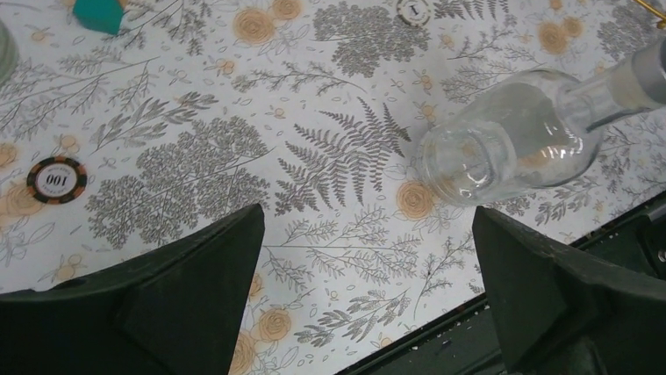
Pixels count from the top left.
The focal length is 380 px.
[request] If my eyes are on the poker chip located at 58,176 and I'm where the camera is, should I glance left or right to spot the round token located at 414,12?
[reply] Right
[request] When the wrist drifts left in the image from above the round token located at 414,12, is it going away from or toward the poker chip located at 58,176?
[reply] Toward
